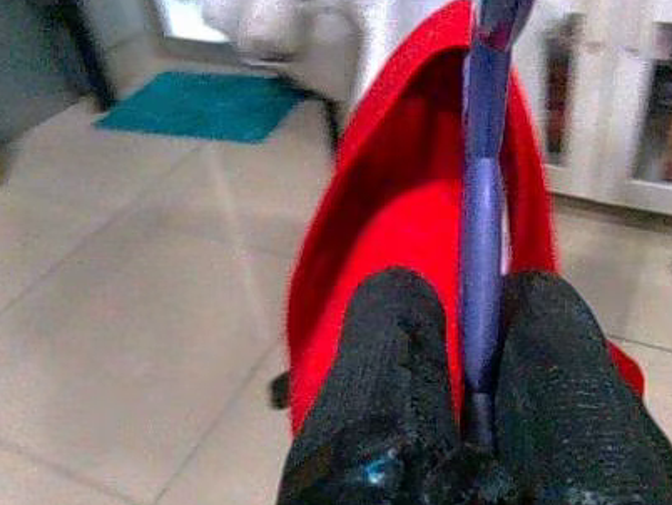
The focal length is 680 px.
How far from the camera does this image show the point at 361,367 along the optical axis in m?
0.070

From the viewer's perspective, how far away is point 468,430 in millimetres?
80

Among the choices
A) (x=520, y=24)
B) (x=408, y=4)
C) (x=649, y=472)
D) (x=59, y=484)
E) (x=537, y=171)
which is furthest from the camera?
(x=59, y=484)

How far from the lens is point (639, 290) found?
1.024 meters

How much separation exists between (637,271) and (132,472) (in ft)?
2.639

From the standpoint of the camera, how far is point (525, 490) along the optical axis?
6.0 cm

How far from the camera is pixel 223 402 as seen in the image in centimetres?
97.8

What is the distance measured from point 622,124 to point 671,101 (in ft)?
0.287

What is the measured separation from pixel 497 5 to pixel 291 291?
9.9 cm

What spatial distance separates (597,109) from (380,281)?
116.1 cm

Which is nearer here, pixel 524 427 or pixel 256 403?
pixel 524 427

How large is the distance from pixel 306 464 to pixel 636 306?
1049 millimetres

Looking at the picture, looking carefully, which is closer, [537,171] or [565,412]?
[565,412]

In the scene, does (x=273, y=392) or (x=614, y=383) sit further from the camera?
(x=273, y=392)

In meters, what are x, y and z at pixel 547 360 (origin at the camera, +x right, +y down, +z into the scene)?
(0.022, 0.011, 0.070)

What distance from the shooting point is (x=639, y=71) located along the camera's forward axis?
41.15 inches

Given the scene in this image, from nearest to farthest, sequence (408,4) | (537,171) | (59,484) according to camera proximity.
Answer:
1. (537,171)
2. (408,4)
3. (59,484)

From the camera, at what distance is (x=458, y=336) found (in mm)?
87

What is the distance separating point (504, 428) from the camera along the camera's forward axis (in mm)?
71

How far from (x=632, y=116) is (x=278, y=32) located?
0.737 m

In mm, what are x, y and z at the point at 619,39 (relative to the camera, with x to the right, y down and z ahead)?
(444, -335, 1026)

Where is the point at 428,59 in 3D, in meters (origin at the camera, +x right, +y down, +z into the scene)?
(0.018, -0.038, 0.132)

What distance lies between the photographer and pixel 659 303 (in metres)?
0.994
